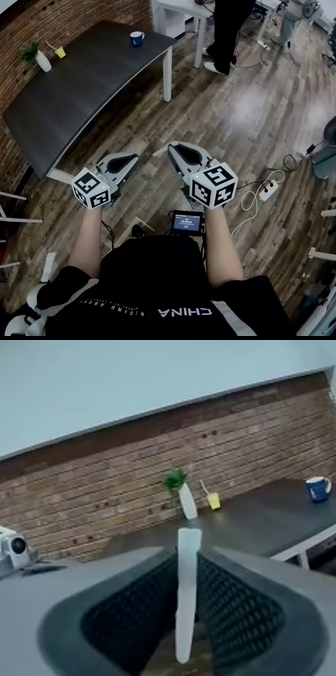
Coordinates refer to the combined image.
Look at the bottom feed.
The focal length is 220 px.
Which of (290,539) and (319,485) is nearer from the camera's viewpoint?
(290,539)

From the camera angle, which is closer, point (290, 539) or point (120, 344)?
point (290, 539)

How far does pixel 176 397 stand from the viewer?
1.206m

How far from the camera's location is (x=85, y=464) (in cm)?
140.1

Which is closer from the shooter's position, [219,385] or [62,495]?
[219,385]

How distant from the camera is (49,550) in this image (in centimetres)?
149.4

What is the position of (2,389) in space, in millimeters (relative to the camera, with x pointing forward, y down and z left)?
(1172, -696, 1130)

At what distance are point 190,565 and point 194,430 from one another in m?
1.373

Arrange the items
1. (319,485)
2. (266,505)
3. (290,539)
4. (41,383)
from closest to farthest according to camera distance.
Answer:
(290,539), (319,485), (266,505), (41,383)

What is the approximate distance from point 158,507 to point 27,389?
44.74 inches

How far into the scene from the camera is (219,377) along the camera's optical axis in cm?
118.8

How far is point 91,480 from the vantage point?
1420mm

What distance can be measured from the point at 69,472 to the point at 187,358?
1066mm

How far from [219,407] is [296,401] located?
2.030ft

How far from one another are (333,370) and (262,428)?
787 millimetres

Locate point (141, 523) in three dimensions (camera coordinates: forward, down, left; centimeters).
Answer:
(147.4, 10.2, 16.6)

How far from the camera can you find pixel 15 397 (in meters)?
1.184

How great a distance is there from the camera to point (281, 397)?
4.423ft

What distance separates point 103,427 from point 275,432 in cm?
116.6

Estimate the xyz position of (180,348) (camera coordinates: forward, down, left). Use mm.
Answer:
(1146, -978, -66)

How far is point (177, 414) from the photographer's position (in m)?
1.358

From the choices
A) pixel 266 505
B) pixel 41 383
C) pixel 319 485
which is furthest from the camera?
pixel 41 383

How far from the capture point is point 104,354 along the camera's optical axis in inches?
45.08
